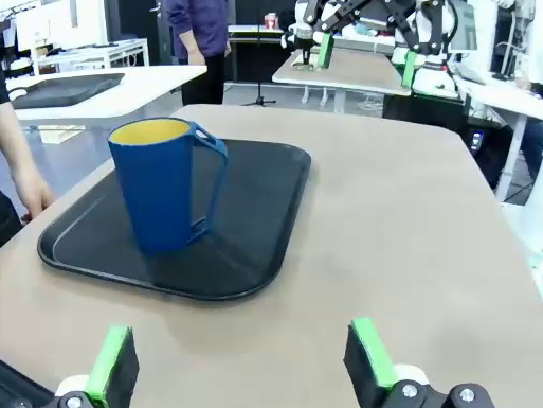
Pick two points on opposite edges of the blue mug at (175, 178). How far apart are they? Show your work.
Physical size: about 12.9 cm
Edges: (160, 117), (191, 242)
Size in pixels = sqrt((191 - 160)^2 + (242 - 117)^2) = 129 px
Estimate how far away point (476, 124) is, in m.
2.18
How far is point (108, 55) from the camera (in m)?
3.38
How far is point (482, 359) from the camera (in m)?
0.25
